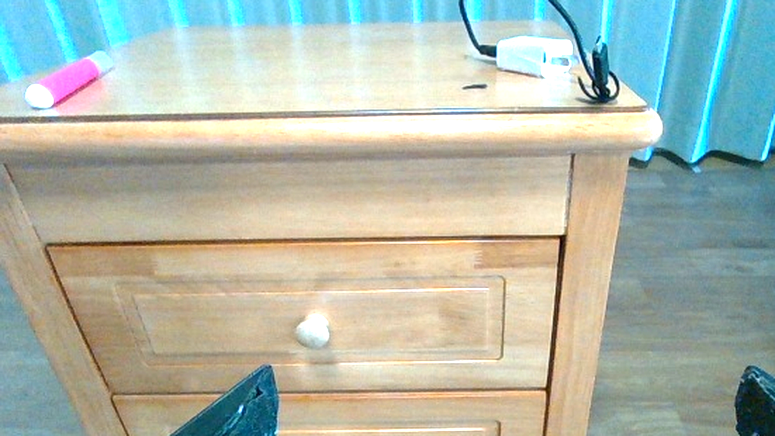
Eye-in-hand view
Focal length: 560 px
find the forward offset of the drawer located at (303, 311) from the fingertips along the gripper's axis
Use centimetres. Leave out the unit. 27.8
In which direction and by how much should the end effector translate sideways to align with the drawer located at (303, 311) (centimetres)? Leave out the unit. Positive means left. 12.3
